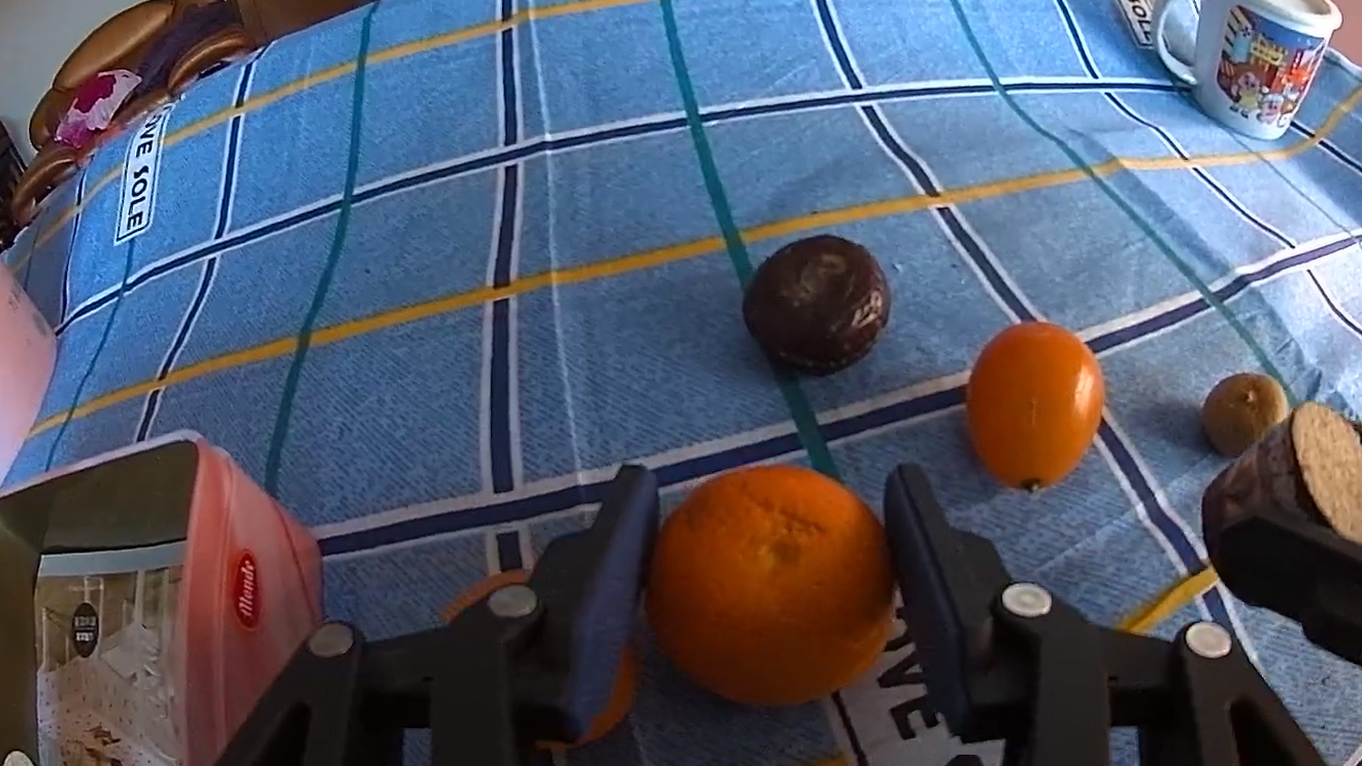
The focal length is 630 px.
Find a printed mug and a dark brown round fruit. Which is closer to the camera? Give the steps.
Printed mug: pixel (1256, 55), depth ≈ 25.5 cm
Dark brown round fruit: pixel (817, 302), depth ≈ 16.1 cm
Compare the depths: 16.1 < 25.5
Closer: dark brown round fruit
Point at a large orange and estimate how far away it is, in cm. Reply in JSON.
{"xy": [769, 585], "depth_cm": 9.4}
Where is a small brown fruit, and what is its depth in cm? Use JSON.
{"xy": [1244, 410], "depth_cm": 13.5}
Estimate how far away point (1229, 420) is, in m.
0.138
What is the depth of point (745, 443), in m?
0.153
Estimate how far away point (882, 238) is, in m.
0.208
